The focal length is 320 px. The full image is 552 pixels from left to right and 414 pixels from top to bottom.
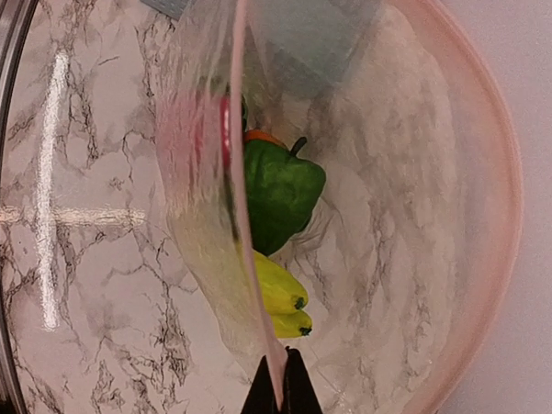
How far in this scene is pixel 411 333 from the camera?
18.74 inches

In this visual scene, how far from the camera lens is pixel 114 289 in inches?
12.26

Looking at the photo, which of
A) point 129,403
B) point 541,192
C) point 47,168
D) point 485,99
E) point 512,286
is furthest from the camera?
point 485,99

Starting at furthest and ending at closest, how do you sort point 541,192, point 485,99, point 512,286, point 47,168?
point 485,99 > point 512,286 > point 541,192 > point 47,168

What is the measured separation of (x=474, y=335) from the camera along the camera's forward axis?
491mm

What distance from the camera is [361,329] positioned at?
1.425 feet

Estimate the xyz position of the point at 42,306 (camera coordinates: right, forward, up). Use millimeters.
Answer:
(-262, 277, -112)

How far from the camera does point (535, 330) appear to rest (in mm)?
375

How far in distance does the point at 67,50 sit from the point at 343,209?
0.416 meters

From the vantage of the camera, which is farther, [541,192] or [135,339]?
[541,192]

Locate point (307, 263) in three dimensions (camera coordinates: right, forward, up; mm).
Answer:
(40, 402, -73)

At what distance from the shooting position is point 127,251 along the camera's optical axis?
0.319m

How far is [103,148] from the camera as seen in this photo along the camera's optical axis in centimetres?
31.1

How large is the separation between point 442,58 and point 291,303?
2.023ft

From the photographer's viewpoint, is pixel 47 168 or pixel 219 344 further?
pixel 219 344

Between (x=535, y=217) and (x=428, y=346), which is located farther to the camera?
(x=428, y=346)

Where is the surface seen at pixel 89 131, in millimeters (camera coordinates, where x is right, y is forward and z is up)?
(-208, 305, 84)

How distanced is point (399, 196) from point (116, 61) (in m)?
0.438

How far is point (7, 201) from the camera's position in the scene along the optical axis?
265mm

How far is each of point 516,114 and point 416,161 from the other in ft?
0.701

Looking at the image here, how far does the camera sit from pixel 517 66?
1.343ft

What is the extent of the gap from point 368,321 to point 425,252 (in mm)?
155

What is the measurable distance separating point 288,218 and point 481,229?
0.470 metres
